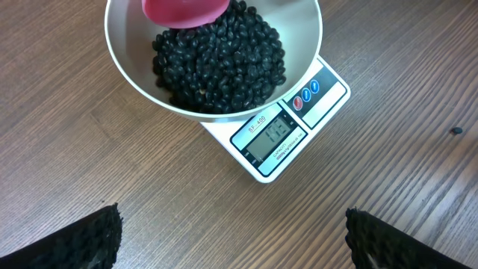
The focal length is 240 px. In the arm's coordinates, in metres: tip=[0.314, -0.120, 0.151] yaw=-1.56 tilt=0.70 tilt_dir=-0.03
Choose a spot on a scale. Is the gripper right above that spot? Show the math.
Scale: at (324, 89)
Spot straight below the gripper: (232, 205)
Error right in the image ≈ 0.101 m
Error up in the image ≈ 0.127 m
Image right, in the arm's axes = (cos(yaw), sin(yaw)) = (cos(-1.56), sin(-1.56)) = (0.011, -1.000)
Image up, in the arm's axes = (-sin(yaw), cos(yaw)) = (1.000, 0.011)
Move = error right * image right + error up * image up = 0.101 * (0.011, -1.000) + 0.127 * (1.000, 0.011) = (0.128, -0.100) m
New position = tip + move = (0.314, -0.120) + (0.128, -0.100) = (0.442, -0.220) m
Distance to move = sqrt(0.128^2 + (-0.100)^2) = 0.162 m
Lined up (within 0.02 m)? 0.162 >= 0.02, so no
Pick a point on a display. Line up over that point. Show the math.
Display: at (272, 142)
Spot straight below the gripper: (232, 205)
Error right in the image ≈ 0.041 m
Error up in the image ≈ 0.065 m
Image right, in the arm's axes = (cos(yaw), sin(yaw)) = (cos(-1.56), sin(-1.56)) = (0.011, -1.000)
Image up, in the arm's axes = (-sin(yaw), cos(yaw)) = (1.000, 0.011)
Move = error right * image right + error up * image up = 0.041 * (0.011, -1.000) + 0.065 * (1.000, 0.011) = (0.065, -0.040) m
New position = tip + move = (0.314, -0.120) + (0.065, -0.040) = (0.379, -0.160) m
Distance to move = sqrt(0.065^2 + (-0.040)^2) = 0.076 m
Already lined up (within 0.02 m)? 0.076 >= 0.02, so no
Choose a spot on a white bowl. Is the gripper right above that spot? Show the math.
White bowl: at (128, 51)
Spot straight below the gripper: (232, 205)
Error right in the image ≈ -0.089 m
Error up in the image ≈ 0.123 m
Image right, in the arm's axes = (cos(yaw), sin(yaw)) = (cos(-1.56), sin(-1.56)) = (0.011, -1.000)
Image up, in the arm's axes = (-sin(yaw), cos(yaw)) = (1.000, 0.011)
Move = error right * image right + error up * image up = -0.089 * (0.011, -1.000) + 0.123 * (1.000, 0.011) = (0.122, 0.090) m
New position = tip + move = (0.314, -0.120) + (0.122, 0.090) = (0.436, -0.030) m
Distance to move = sqrt(0.122^2 + 0.090^2) = 0.152 m
Lined up (within 0.02 m)? 0.152 >= 0.02, so no
